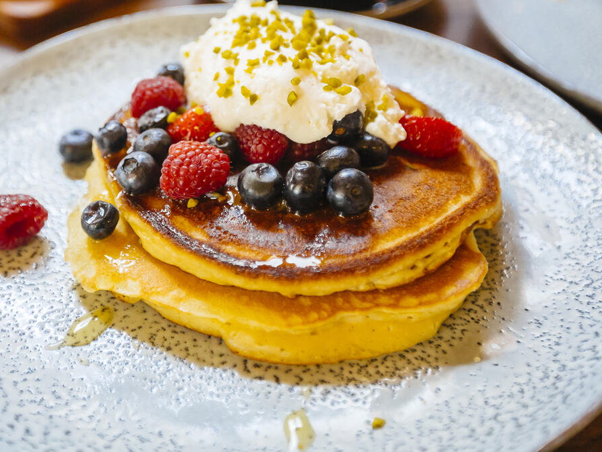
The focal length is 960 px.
[INFO] the pancake @ (271, 310) max extent: 13.7 cm
